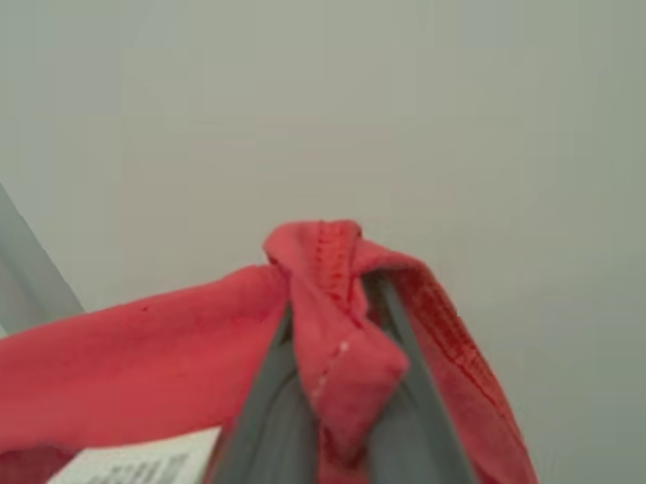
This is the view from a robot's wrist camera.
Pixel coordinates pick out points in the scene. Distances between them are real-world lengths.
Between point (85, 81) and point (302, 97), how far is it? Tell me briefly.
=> roughly 16.2 centimeters
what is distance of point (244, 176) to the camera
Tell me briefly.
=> Roughly 39.1 centimeters from the viewpoint.
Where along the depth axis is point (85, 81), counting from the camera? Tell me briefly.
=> That's 37.6 centimeters.
